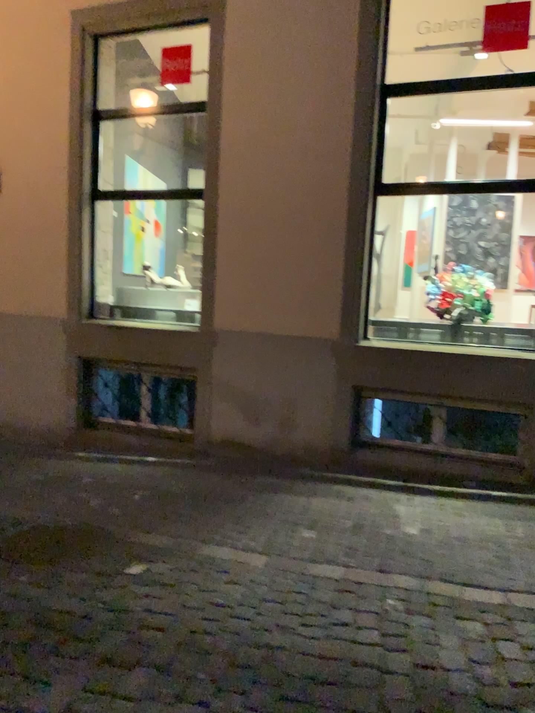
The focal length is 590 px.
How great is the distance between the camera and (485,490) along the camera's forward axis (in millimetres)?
4699

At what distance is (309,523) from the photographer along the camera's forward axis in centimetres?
408

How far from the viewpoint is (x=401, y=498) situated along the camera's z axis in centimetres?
453

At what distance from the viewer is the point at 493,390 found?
4.91m

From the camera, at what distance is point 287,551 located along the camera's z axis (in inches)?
143

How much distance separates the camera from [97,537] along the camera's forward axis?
3.93m

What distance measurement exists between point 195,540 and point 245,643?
1.29 m

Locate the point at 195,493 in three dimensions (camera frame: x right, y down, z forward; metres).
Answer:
(-0.58, 1.18, 4.84)

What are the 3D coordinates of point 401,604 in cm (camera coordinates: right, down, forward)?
(68, 129, 298)

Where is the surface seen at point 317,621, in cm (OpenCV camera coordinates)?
(24, 129, 280)

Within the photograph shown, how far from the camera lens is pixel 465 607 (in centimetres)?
295

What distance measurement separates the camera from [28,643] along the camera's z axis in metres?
2.60

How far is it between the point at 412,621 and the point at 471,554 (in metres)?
0.93

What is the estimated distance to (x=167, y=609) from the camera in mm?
2893

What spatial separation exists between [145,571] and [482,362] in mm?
3114
